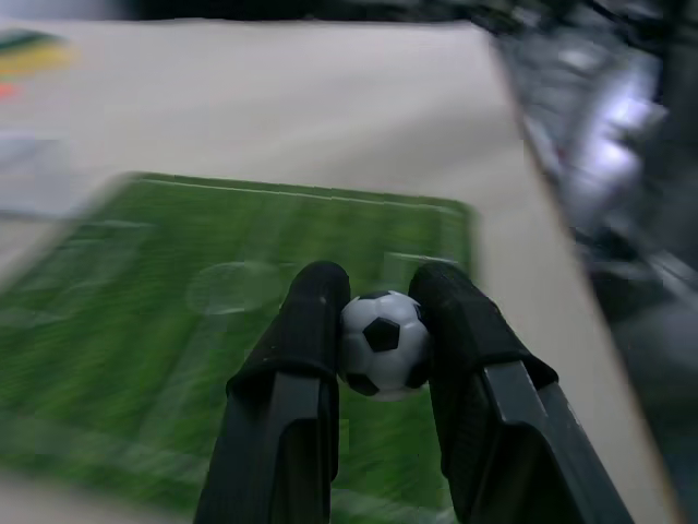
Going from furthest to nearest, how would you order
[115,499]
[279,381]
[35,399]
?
[35,399], [115,499], [279,381]

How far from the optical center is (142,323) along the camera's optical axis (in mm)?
187

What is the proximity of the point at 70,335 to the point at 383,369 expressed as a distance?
163 millimetres

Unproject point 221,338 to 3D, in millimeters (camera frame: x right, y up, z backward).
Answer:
(-53, -31, -178)

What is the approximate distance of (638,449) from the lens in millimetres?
135

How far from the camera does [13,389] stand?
0.16 m

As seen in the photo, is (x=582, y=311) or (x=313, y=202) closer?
(x=582, y=311)

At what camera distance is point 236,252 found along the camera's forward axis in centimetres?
22.4

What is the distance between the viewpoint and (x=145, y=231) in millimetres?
243

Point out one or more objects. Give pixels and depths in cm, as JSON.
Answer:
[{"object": "soccer ball", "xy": [382, 342], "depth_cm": 8.0}]

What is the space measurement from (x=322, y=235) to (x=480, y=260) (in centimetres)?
8.3

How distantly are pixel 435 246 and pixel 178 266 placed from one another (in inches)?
5.16

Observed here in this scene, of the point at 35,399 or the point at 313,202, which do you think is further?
the point at 313,202

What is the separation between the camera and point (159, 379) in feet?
0.53

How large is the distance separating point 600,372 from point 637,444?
28 mm

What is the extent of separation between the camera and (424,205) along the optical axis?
25.1cm

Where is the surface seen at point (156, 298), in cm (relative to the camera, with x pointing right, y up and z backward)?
(-9.0, -1.6, -19.9)

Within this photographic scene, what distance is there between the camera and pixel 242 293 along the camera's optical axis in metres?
0.20
